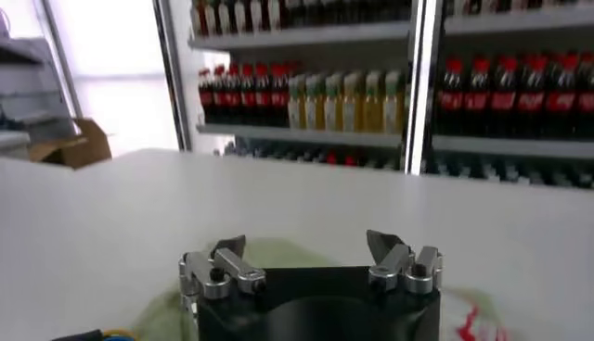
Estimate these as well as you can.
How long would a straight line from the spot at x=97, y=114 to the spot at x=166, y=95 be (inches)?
about 34 inches

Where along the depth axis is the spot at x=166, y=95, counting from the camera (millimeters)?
about 2276 millimeters

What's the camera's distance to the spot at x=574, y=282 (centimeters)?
about 26 centimeters

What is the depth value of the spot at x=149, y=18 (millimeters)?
about 2055 millimeters

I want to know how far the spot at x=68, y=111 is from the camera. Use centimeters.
about 270 centimeters

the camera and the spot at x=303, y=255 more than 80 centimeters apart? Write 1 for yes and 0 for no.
0

